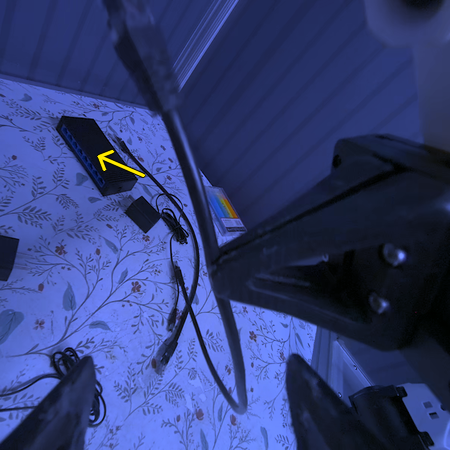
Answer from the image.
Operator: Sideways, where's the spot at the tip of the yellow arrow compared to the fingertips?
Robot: Relative to the jaws, the side-to-side position of the spot at the tip of the yellow arrow is 5.8 in to the left.
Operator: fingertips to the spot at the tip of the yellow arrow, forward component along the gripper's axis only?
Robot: In the gripper's forward direction, the gap from the tips to the spot at the tip of the yellow arrow measures 14.3 in.
